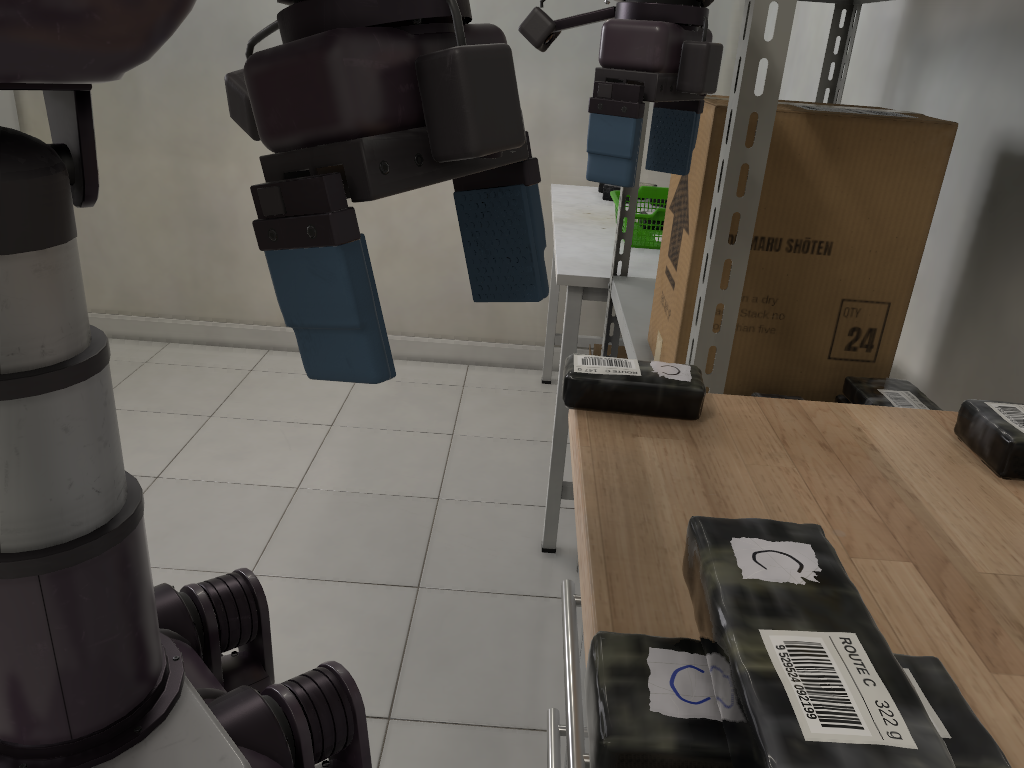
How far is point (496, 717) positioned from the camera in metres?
1.561

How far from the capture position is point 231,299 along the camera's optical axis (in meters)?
3.155

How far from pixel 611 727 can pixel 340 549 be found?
1771mm

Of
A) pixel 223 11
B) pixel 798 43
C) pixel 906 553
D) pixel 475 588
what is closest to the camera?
pixel 906 553

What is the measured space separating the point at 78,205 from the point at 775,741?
2.019ft

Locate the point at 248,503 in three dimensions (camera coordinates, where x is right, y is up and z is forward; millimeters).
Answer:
(-723, -328, 2193)

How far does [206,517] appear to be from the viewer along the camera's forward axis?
211.8 centimetres

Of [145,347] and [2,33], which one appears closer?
[2,33]

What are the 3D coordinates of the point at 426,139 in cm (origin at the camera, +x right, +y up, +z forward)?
(-3.0, 8.6, 28.1)

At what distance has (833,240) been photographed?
40.90 inches

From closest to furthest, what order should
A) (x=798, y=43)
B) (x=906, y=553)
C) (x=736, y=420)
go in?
(x=906, y=553), (x=736, y=420), (x=798, y=43)

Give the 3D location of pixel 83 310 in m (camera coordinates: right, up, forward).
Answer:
(-0.342, 0.059, 0.639)

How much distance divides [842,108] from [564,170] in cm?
191.6

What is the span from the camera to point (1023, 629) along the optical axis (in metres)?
0.482

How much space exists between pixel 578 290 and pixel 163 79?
6.375 feet

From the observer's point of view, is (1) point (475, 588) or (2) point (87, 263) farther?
(2) point (87, 263)

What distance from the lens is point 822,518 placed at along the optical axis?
58.4 cm

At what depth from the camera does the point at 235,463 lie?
7.824 feet

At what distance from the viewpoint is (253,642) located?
1.061 metres

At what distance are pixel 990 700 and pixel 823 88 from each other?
1418mm

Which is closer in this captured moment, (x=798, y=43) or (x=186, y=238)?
(x=798, y=43)

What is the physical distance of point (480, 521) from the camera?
2.187m

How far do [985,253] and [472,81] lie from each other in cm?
116.1
